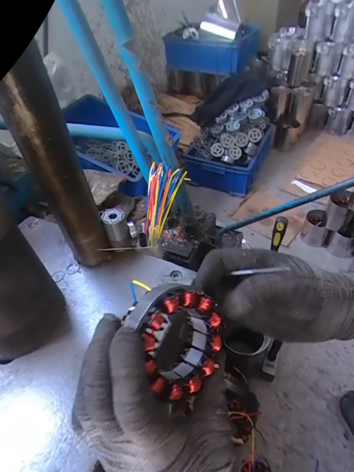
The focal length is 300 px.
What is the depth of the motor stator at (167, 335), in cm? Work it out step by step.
Endpoints: (149, 290), (195, 394)
Real span: about 9.2 cm
Span in pixels = sqrt((195 - 149)^2 + (394 - 290)^2) = 114 px
Distance from the camera = focal length * real span / span in pixels = 300 * 9.2 / 114 = 24.2 cm
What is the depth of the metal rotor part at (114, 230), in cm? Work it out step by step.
Endpoints: (111, 208), (120, 247)
Real span: about 6.9 cm
Span in pixels = sqrt((120 - 111)^2 + (247 - 208)^2) = 40 px
Distance from the camera = focal length * real span / span in pixels = 300 * 6.9 / 40 = 51.8 cm
